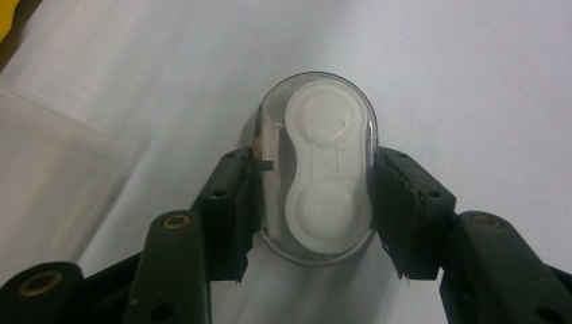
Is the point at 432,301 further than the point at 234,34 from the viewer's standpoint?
No

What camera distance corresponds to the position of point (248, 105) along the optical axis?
0.12 meters

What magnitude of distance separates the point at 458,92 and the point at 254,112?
8.3 cm

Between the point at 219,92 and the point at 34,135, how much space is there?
7.8 cm

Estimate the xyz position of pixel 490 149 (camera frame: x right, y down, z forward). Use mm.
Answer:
(79, -5, 112)

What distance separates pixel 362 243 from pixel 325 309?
27 millimetres

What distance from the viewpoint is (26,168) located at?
0.385 feet

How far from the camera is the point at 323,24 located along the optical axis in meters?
0.12

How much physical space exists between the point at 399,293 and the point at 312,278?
31 millimetres

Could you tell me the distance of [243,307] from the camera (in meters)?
0.10

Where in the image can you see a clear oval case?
(317, 168)

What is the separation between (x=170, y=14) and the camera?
129mm

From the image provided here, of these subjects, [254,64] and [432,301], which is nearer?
[432,301]

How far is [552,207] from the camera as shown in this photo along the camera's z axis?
107 millimetres

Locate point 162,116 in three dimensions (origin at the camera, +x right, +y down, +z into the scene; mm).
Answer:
(-51, -19, 120)

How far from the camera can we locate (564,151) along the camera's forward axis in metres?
0.11

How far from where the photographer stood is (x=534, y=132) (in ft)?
0.37

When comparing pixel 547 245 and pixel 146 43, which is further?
pixel 146 43
